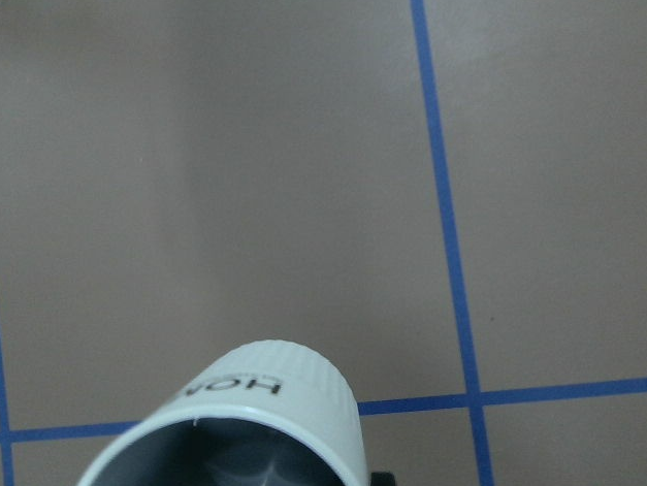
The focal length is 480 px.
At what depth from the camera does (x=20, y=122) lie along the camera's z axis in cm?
41.7

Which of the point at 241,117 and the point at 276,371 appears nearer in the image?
the point at 276,371

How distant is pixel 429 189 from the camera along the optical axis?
0.358 m

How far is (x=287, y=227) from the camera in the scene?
1.229 feet

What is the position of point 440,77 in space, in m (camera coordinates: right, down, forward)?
(0.088, -0.125, 0.360)

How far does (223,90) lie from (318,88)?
0.078m

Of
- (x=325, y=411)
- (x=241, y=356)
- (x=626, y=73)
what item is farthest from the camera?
(x=626, y=73)

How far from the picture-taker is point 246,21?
0.386 m

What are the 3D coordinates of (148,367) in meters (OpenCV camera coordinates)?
(-0.143, 0.102, 0.389)

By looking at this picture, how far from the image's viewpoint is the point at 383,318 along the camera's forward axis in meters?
0.360

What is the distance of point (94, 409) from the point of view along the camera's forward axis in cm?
39.6

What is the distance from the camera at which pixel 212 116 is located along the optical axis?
0.388 meters

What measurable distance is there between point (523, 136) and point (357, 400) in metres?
0.232

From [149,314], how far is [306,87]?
22.3 cm

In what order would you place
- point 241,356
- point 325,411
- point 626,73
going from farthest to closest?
point 626,73, point 241,356, point 325,411

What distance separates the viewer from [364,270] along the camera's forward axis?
36.4cm

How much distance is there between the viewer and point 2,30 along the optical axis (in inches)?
16.66

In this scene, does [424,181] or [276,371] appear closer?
[276,371]

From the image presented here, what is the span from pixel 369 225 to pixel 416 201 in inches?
1.54

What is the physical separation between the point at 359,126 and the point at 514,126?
0.114m

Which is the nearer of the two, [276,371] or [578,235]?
[276,371]

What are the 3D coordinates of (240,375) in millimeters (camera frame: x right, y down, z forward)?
(-24, 38, 138)

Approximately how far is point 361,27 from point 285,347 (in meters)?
0.292
